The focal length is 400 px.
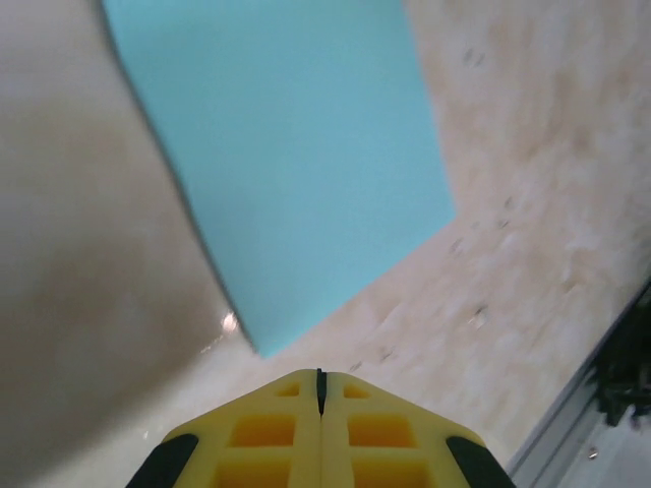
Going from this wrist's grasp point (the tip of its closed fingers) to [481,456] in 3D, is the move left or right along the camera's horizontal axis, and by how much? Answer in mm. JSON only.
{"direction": "right", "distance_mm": 23}

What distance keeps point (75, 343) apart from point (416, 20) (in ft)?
0.487

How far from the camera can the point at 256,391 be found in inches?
3.13

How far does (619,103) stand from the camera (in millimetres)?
265

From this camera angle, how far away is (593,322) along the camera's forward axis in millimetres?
282

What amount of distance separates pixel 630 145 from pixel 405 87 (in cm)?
23.8

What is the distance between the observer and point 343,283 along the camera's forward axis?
0.137 meters

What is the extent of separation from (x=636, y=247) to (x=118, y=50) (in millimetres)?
382

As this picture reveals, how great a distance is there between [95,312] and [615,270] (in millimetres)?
342

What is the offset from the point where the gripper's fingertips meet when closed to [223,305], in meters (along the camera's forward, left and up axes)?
(0.018, 0.028, 0.018)

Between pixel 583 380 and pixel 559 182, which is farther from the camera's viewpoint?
pixel 583 380

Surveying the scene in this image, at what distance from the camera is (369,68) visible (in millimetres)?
133

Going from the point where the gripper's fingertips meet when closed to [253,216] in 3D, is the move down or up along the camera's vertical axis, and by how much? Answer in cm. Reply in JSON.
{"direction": "up", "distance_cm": 4.3}

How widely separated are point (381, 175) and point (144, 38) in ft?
0.274

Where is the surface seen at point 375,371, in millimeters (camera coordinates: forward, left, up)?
(153, -22, -47)

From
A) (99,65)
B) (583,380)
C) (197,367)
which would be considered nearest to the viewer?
(99,65)

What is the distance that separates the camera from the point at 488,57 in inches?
6.78

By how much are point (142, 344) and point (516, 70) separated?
7.64 inches

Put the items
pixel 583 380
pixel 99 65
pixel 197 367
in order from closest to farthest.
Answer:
pixel 99 65 → pixel 197 367 → pixel 583 380

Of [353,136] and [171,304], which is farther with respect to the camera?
[353,136]

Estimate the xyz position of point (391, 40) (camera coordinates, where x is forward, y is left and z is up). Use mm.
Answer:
(137, -25, 72)

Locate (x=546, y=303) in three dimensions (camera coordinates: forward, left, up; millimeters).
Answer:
(234, -134, -33)

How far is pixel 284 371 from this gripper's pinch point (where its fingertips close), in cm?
3.6

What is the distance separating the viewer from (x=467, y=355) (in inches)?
7.46

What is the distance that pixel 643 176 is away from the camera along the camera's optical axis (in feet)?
1.014

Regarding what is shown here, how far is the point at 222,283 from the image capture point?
111 millimetres

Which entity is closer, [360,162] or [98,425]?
[98,425]
